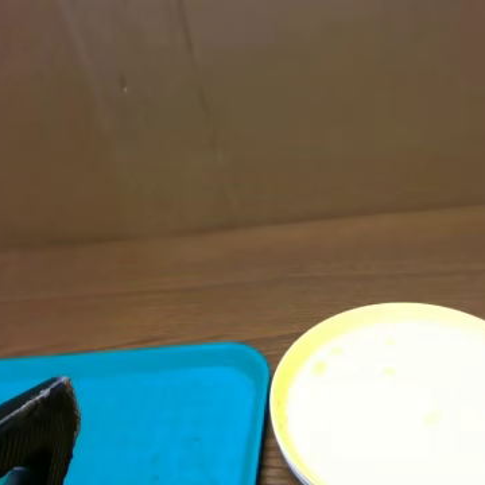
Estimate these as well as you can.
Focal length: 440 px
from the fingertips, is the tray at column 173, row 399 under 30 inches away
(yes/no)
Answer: yes
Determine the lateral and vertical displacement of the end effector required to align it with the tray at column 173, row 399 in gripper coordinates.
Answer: 3.6 inches left and 7.6 inches down
